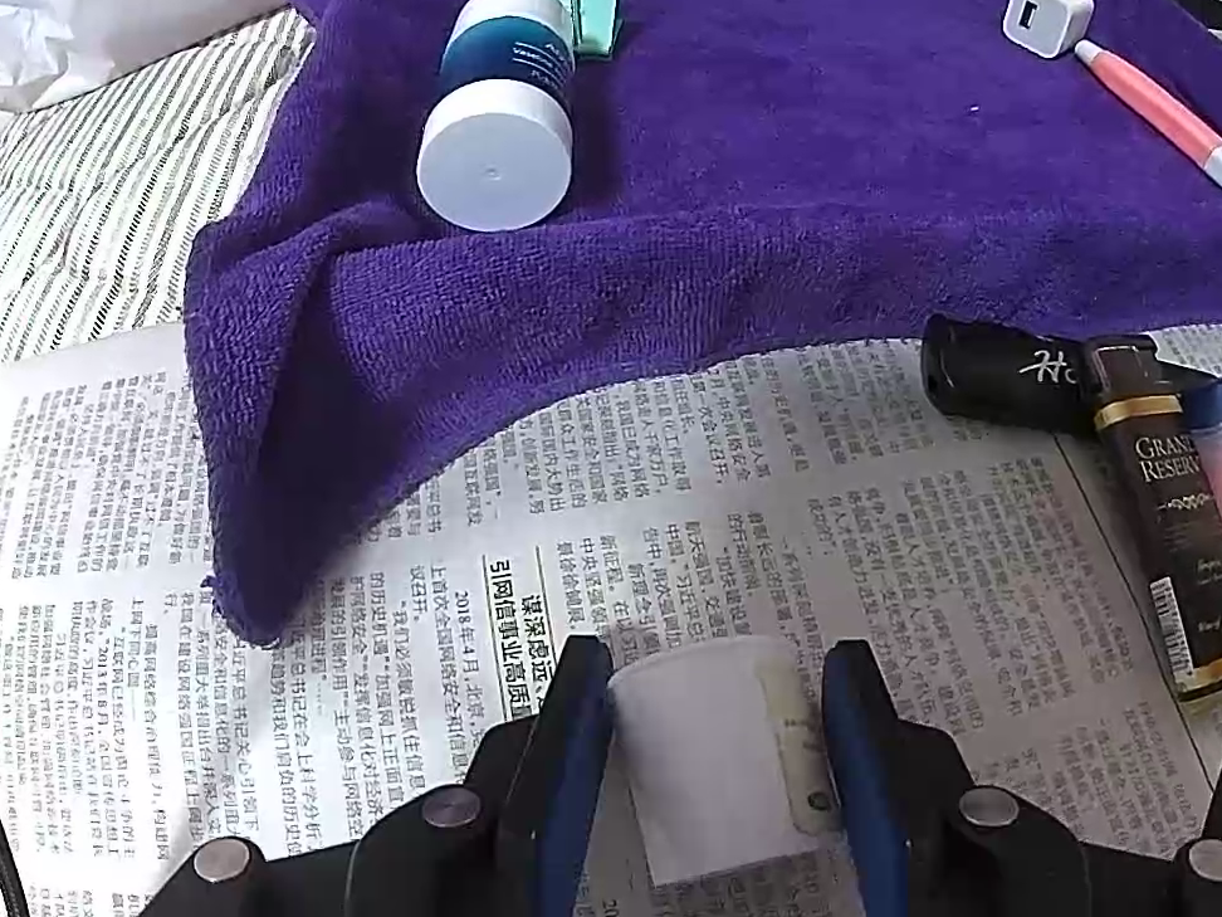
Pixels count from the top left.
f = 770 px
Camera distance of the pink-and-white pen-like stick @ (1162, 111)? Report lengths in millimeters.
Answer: It's roughly 230 millimeters from the lens.
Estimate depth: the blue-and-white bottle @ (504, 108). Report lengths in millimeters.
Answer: About 150 millimeters from the camera.
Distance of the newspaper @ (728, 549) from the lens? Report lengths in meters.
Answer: The newspaper @ (728, 549) sits about 0.141 meters away.
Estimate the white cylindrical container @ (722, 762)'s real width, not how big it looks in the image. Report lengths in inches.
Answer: Roughly 1.1 inches.
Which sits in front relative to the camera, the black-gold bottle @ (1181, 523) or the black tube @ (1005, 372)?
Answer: Closer: the black-gold bottle
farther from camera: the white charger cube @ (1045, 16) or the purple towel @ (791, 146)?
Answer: the white charger cube
